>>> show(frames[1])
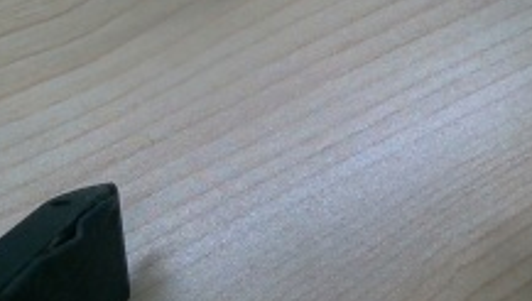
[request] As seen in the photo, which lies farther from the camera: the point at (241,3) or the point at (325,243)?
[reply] Of the point at (241,3) and the point at (325,243), the one with the larger depth is the point at (241,3).
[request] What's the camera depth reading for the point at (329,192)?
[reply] The photo places the point at (329,192) at a depth of 111 mm.
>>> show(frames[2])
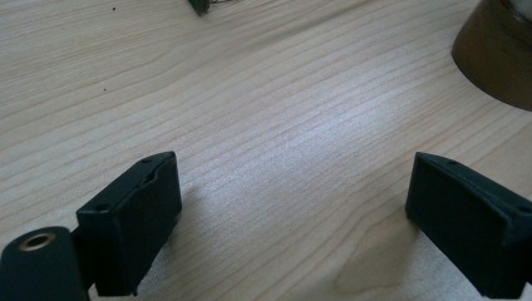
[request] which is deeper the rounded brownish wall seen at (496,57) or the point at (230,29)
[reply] Of the pair the rounded brownish wall seen at (496,57) and the point at (230,29), the one farther out is the point at (230,29).
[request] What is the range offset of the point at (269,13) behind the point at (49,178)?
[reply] Relative to the point at (49,178), the point at (269,13) is further back by 47 mm.
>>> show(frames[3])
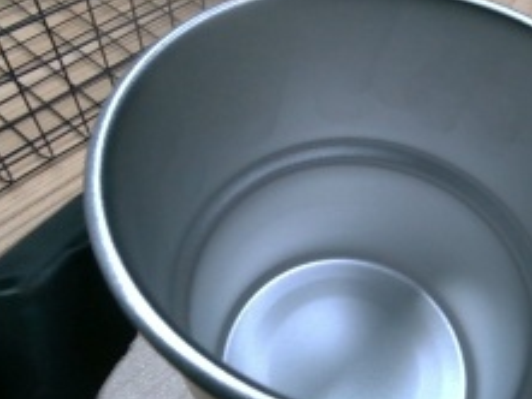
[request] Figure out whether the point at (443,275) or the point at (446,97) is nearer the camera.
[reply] Looking at the point at (446,97) and the point at (443,275), what sits nearer the lens is the point at (446,97).
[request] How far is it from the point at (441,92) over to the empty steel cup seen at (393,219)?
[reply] The Euclidean distance from the point at (441,92) to the empty steel cup seen at (393,219) measures 34 mm.
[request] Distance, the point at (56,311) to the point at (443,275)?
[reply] The segment joining the point at (56,311) and the point at (443,275) has a length of 87 mm.
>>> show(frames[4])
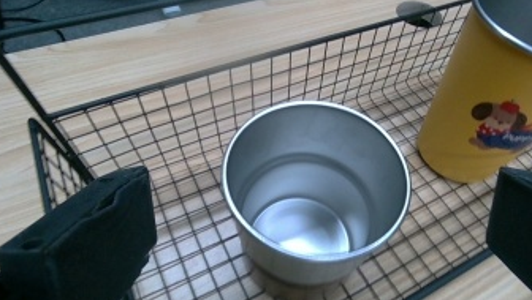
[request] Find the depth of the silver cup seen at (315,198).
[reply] The camera sees the silver cup seen at (315,198) at a depth of 216 mm.
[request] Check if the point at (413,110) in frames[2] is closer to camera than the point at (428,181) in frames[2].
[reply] no
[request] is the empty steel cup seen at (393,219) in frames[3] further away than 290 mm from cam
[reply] no
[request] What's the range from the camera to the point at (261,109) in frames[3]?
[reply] Along the camera's viewing axis, the point at (261,109) in frames[3] is 102 mm out.
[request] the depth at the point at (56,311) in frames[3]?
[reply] The point at (56,311) in frames[3] lies at roughly 64 mm from the camera.
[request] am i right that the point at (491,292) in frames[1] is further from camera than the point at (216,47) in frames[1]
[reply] no
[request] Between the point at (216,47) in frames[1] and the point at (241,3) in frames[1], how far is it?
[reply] A straight line from the point at (241,3) in frames[1] to the point at (216,47) in frames[1] would be 16 mm long.
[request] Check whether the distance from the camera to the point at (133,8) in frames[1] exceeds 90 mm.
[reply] yes
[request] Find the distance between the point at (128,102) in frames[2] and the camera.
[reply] The estimated depth of the point at (128,102) in frames[2] from the camera is 125 mm.
